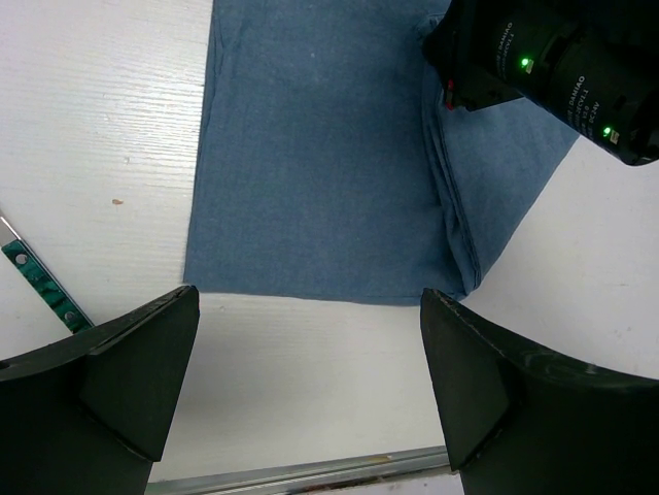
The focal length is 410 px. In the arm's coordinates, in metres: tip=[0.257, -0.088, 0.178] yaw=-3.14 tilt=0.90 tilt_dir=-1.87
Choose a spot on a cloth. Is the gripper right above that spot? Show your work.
Cloth: pixel (344, 188)
Where the gripper would land: (239, 264)
Gap right in the picture ≈ 0.083 m
Gap up in the picture ≈ 0.060 m
Picture right, in the arm's axes = (cos(yaw), sin(yaw)) = (cos(-3.14), sin(-3.14)) = (-1.000, -0.002)
Picture up, in the arm's axes = (-sin(yaw), cos(yaw)) = (0.002, -1.000)
Move = gap right × picture right + gap up × picture up = 0.083 × (-1.000, -0.002) + 0.060 × (0.002, -1.000) = (-0.083, -0.060) m
Target = tip + move = (0.257, -0.088) + (-0.083, -0.060) = (0.174, -0.148) m
Length of the move = √((-0.083)² + (-0.060)²) = 0.102 m
Lined up (within 0.02 m)? 0.102 ≥ 0.02, so no
